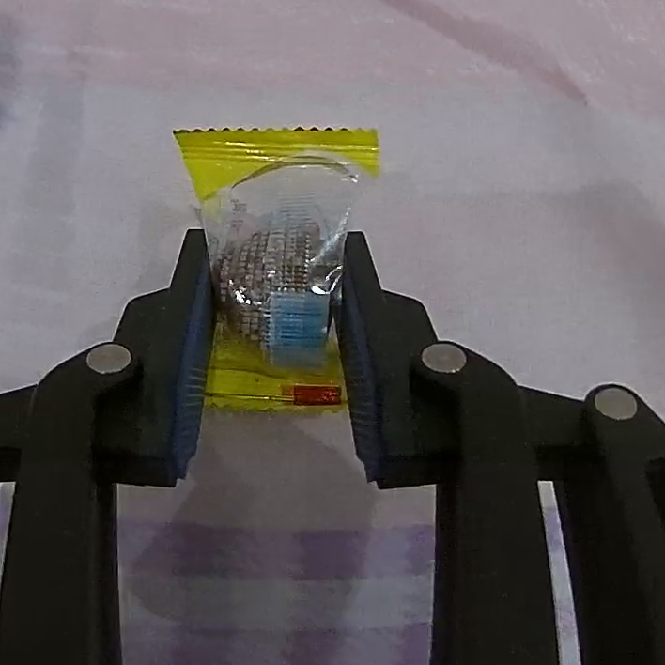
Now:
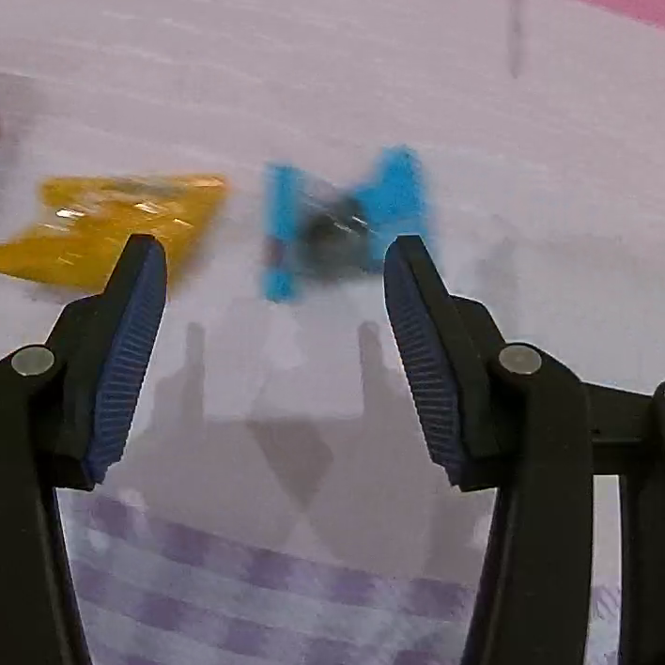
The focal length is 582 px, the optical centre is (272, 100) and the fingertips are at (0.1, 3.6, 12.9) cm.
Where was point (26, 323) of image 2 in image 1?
out of view
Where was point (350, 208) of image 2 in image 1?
out of view
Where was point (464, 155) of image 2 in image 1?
[54, 3]
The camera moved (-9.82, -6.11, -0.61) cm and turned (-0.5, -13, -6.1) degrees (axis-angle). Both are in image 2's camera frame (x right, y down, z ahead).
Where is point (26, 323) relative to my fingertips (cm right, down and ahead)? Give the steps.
Match in image 1: out of view, so can't triangulate
Estimated depth ~ 18.0 cm
Right of the camera ~ -8.6 cm
Down from the camera ~ 7.8 cm
From the fingertips = (right, down, depth) - fingertips = (-8.6, 7.8, 18.0) - (0.1, 3.6, 12.9) = (-8.7, 4.2, 5.1) cm
Between the fingers? no
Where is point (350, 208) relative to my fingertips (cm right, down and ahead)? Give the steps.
Match in image 1: out of view, so can't triangulate
Estimated depth ~ 17.5 cm
Right of the camera = (x - centre x) * depth / focal length = (350 - 272) * 17.5 / 582 = 2.3 cm
Down from the camera = (y - centre y) * depth / focal length = (208 - 100) * 17.5 / 582 = 3.2 cm
From the fingertips = (right, down, depth) - fingertips = (2.3, 3.2, 17.5) - (0.1, 3.6, 12.9) = (2.2, -0.4, 4.6) cm
Between the fingers? no
